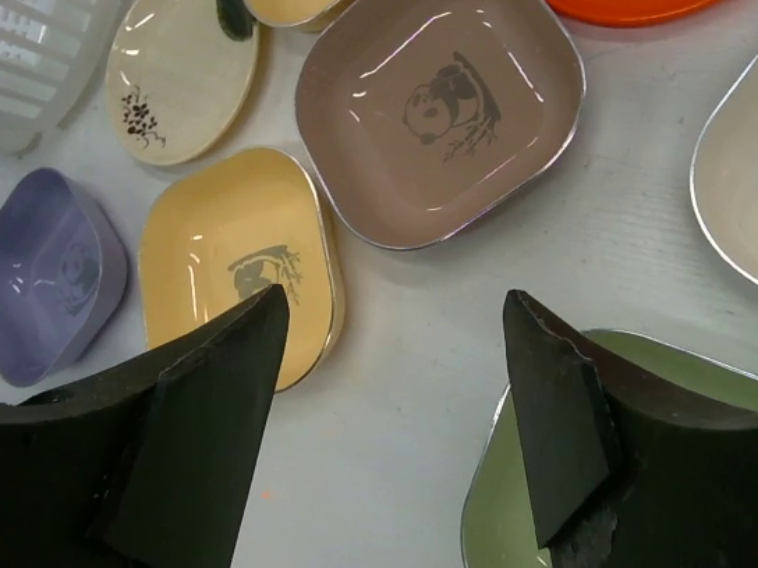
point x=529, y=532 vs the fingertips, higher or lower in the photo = Lower.
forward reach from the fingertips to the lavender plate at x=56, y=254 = 7.5 inches.
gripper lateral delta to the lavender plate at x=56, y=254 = 11.5 inches left.
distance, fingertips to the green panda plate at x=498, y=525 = 6.4 inches.
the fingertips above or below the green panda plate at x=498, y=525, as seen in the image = Above.
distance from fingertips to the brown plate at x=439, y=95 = 7.5 inches.
